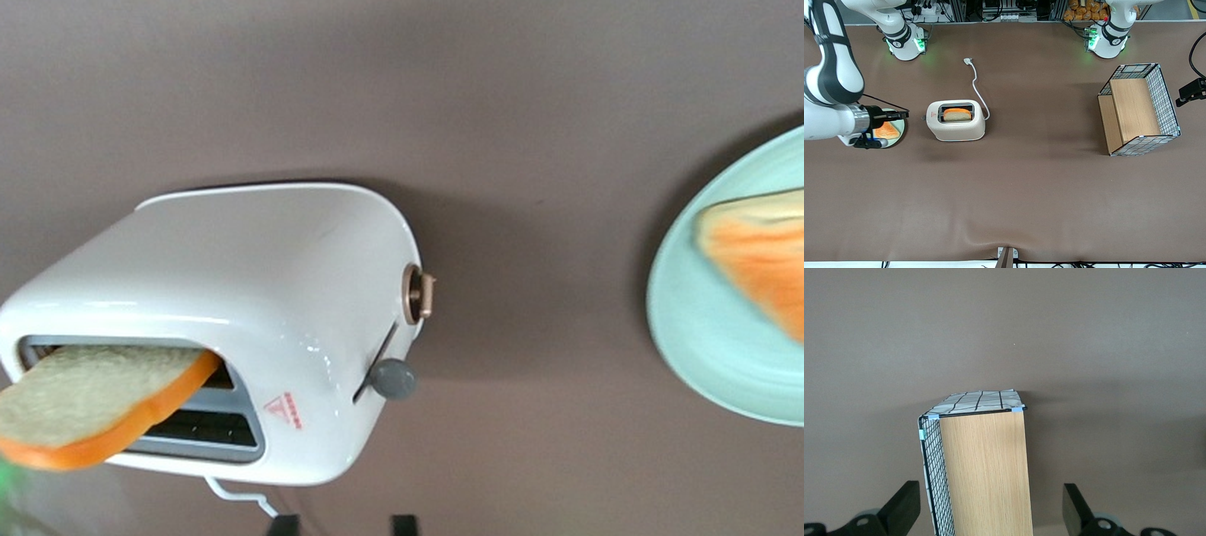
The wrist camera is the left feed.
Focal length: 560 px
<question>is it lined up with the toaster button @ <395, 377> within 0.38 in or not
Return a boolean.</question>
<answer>False</answer>
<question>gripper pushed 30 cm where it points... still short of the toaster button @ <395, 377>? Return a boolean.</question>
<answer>False</answer>
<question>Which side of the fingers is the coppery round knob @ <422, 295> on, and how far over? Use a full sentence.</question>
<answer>With respect to the gripper tips, the lateral displacement of the coppery round knob @ <422, 295> is 33 mm right.</answer>
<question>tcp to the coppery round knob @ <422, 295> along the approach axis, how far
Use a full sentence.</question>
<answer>To be level with the coppery round knob @ <422, 295>, the gripper must still advance 206 mm.</answer>
